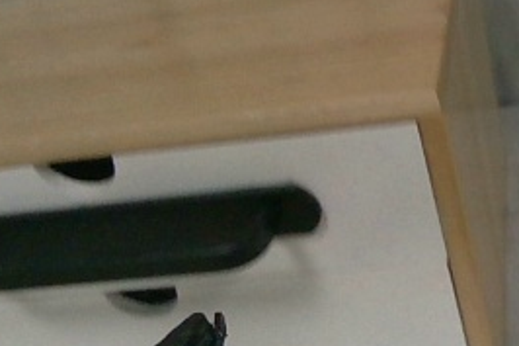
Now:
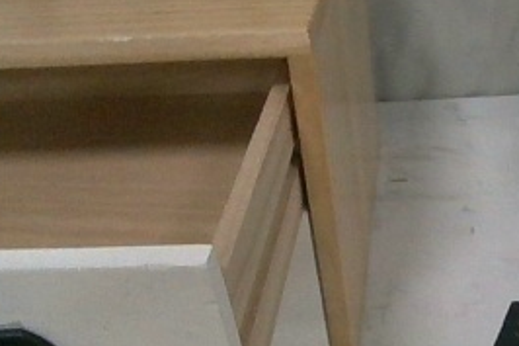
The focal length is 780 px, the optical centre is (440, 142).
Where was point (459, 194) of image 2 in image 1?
out of view
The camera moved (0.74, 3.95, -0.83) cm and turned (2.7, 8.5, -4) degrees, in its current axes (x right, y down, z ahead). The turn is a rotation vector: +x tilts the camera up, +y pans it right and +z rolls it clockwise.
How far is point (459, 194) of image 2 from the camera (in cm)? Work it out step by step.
In image 1: out of view, so can't triangulate
Depth by eye ~ 59.3 cm
